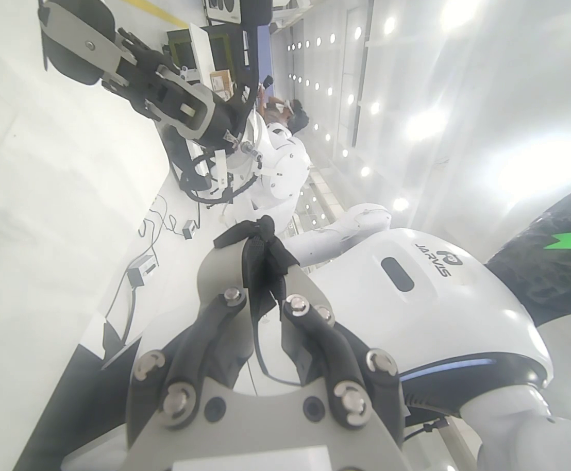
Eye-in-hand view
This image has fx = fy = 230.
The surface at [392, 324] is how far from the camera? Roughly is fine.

Close to 32 cm.

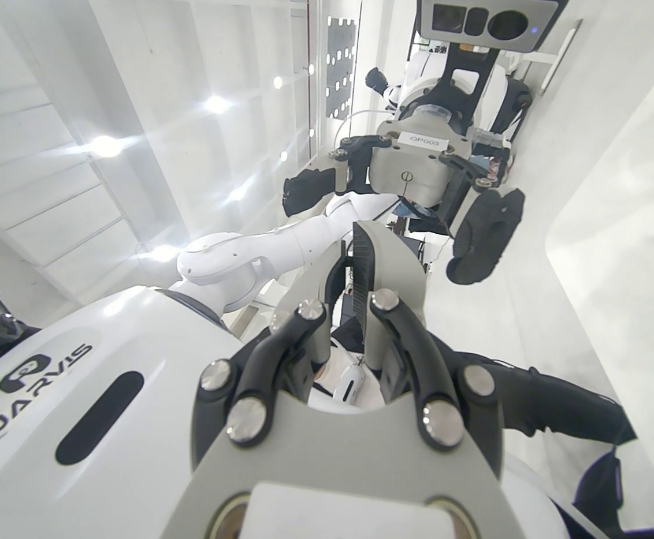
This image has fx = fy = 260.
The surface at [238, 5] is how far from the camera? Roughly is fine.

Close to 387 cm.

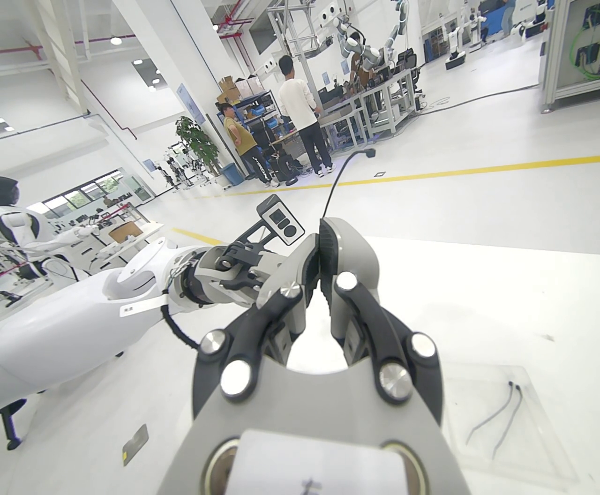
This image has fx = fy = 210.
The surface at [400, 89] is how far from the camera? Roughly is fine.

Close to 373 cm.

